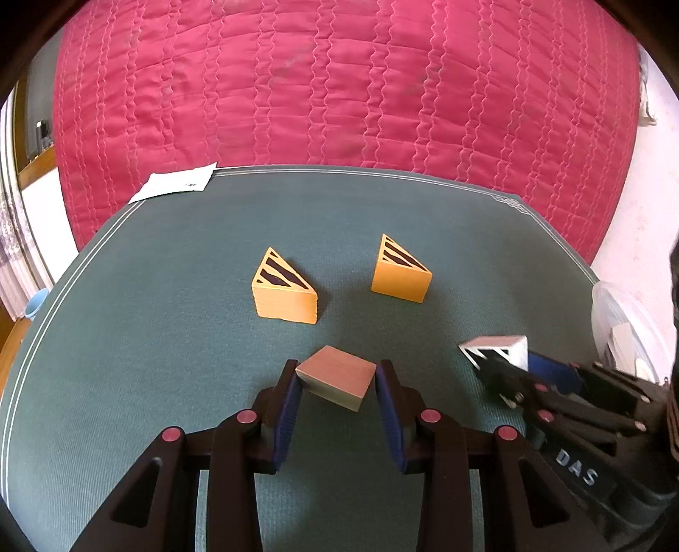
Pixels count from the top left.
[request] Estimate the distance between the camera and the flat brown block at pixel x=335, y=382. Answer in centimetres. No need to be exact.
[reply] About 10 cm
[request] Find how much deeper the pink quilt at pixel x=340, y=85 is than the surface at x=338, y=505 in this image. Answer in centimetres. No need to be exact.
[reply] About 25 cm
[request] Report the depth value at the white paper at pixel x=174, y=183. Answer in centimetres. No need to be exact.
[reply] About 34 cm
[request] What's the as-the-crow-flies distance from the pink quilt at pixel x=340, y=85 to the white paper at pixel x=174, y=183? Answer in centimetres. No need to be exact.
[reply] About 32 cm
